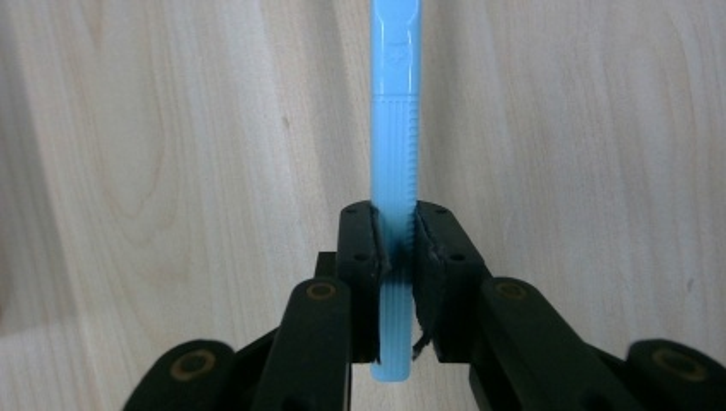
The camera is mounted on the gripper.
What's the z-distance of the spot at pixel (271, 91) from the camera? 0.143 metres.
Along the viewing direction, how far away is the spot at pixel (559, 341)? 0.055 metres.
how far the spot at pixel (411, 53) from the spot at pixel (160, 69) 0.116 metres.
From this vantage point, how far off is the spot at pixel (160, 69)? 0.147 metres.
Compute the depth of the spot at pixel (312, 107) in camera coordinates. 0.142 metres.
What's the as-the-crow-flies distance from the spot at pixel (100, 194) to the spot at pixel (312, 107)? 0.096 metres.
Report the depth value at the spot at pixel (100, 194). 0.152 metres.
I want to know how far the spot at pixel (627, 101) is from the spot at pixel (559, 341). 0.113 metres.
